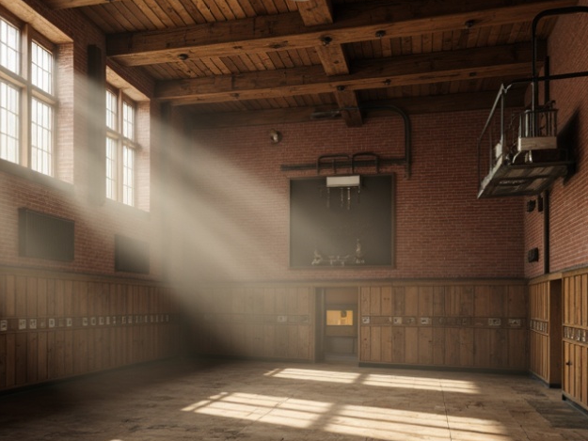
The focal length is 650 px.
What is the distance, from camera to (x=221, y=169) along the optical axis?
1457cm

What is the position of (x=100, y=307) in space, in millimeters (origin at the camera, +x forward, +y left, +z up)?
(10364, 3189, -1439)

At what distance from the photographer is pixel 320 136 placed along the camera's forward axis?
1427 centimetres

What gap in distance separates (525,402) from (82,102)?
7613 millimetres

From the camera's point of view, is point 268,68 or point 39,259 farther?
point 268,68

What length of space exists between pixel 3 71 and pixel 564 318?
26.1 ft

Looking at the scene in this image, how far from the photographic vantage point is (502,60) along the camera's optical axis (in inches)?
450

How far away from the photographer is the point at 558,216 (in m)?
10.1

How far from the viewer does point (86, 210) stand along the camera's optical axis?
10029 mm

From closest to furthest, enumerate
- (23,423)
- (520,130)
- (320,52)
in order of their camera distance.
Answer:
(23,423) → (520,130) → (320,52)

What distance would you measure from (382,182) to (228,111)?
3.76 metres

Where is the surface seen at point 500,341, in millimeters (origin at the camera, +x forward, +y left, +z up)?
(12627, -3745, -2223)

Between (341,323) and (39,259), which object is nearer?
(39,259)

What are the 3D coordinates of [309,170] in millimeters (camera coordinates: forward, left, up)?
(14251, -309, 1093)

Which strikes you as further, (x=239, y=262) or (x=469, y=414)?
(x=239, y=262)

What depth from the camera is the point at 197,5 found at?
9.75 metres

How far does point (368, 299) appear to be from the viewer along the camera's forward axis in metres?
13.2

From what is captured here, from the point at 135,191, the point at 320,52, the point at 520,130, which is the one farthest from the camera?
the point at 135,191

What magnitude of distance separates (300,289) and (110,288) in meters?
4.44

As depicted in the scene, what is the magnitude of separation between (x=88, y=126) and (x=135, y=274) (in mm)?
3231

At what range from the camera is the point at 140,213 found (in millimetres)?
12208

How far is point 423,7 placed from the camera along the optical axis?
9.61m

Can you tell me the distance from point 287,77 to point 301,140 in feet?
7.48
